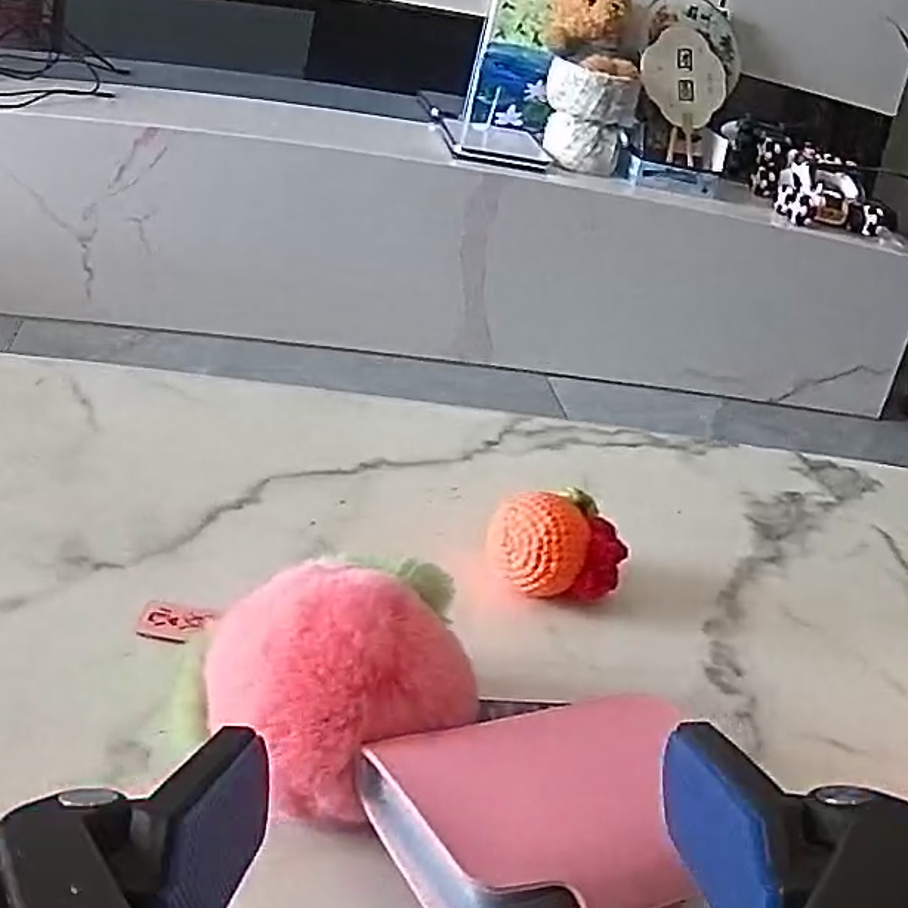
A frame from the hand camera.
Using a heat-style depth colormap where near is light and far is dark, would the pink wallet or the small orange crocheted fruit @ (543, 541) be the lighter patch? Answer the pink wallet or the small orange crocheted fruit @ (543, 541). the pink wallet
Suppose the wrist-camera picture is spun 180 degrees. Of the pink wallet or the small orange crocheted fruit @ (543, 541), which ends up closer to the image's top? the pink wallet
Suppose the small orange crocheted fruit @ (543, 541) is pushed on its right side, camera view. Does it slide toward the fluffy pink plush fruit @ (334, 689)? yes
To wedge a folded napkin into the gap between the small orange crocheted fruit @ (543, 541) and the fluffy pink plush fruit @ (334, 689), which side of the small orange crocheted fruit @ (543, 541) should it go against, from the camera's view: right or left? left
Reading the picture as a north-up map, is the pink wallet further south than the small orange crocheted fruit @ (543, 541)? yes
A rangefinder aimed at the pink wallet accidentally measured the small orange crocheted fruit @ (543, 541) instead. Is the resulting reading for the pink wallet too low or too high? too high
